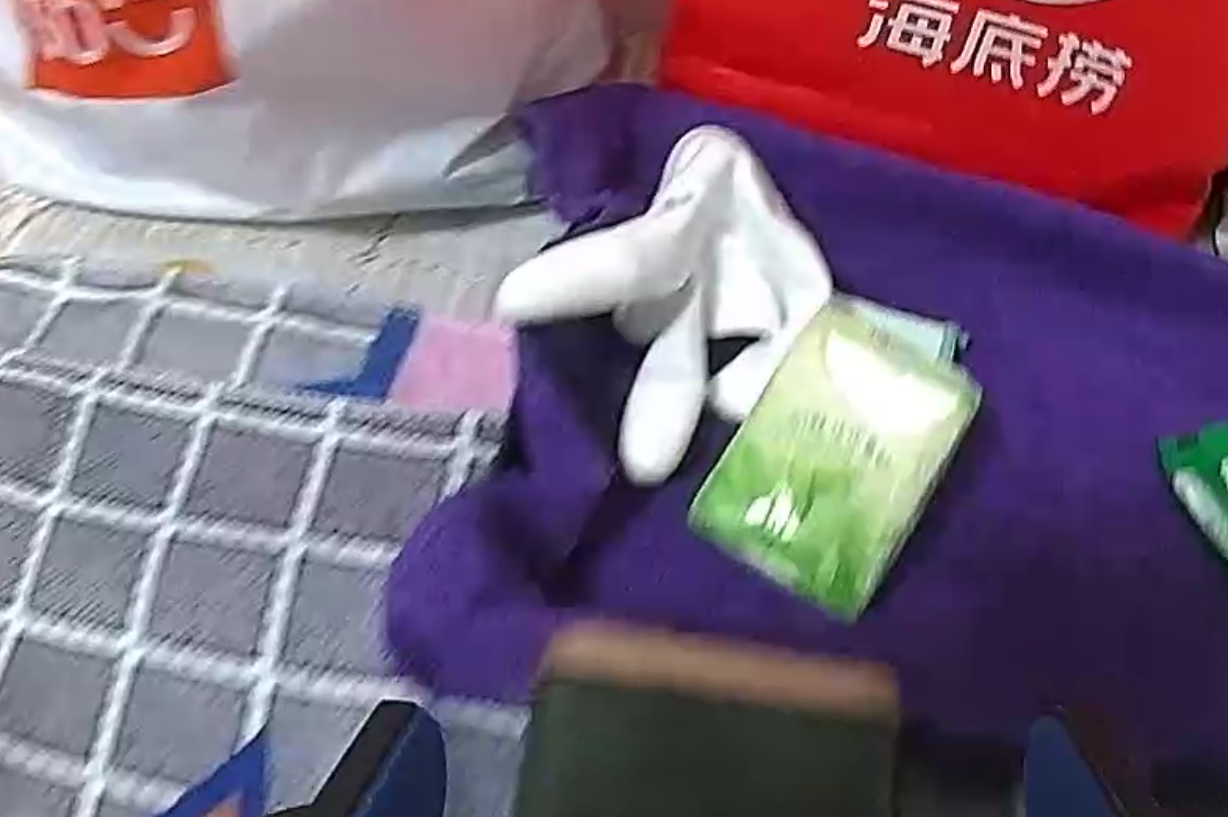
Q1. need width of the green tissue pack near (841, 449)
Give it in millimeters.
A1. 54 mm

Q2. Before I go further, how long is the green tissue pack near (841, 449) in millimeters?
A2. 76 mm

